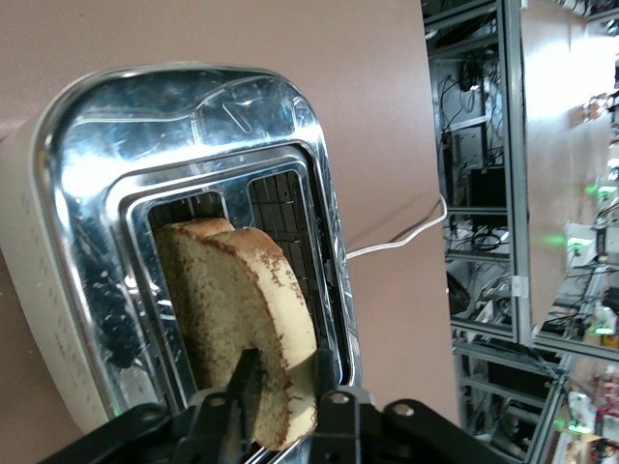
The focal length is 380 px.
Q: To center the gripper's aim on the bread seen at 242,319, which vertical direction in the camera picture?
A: Up
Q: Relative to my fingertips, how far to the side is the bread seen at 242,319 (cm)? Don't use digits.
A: Two centimetres left
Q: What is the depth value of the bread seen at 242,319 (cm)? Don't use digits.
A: Sixteen centimetres
